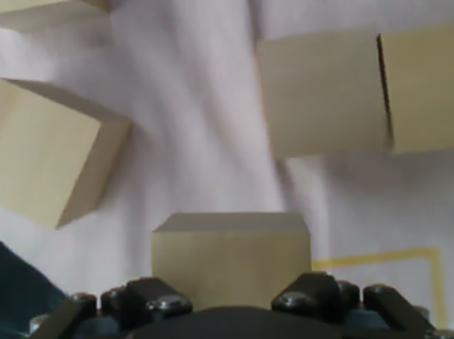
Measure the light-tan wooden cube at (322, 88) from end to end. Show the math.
Actual size ≈ 5.9 cm
Endpoints: (315, 33), (330, 152)
Size in the image = √((330 − 315)² + (152 − 33)²) = 120 px
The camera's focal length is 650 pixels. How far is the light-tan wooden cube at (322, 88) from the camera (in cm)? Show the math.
Distance from the camera = focal length × actual size ÷ size in the image = 650 × 5.9 ÷ 120 = 32.0 cm
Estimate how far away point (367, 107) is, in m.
0.32
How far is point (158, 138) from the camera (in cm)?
38.7
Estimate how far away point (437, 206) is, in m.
0.37
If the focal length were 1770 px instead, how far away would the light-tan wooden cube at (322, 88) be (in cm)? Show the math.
Distance from the camera = focal length × actual size ÷ size in the image = 1770 × 5.9 ÷ 120 = 87.0 cm
